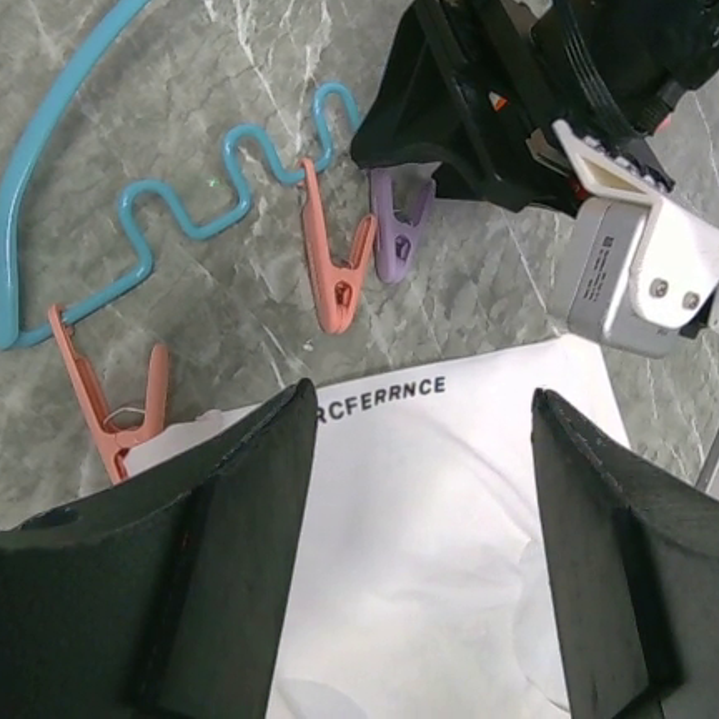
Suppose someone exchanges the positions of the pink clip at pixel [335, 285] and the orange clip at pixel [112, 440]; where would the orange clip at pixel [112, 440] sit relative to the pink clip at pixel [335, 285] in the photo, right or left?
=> right
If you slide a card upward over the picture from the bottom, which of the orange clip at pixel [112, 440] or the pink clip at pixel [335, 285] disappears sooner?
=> the orange clip
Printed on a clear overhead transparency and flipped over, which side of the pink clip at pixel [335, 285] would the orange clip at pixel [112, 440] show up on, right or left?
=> right
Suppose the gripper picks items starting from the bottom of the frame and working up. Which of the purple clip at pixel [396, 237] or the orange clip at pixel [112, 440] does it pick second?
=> the purple clip
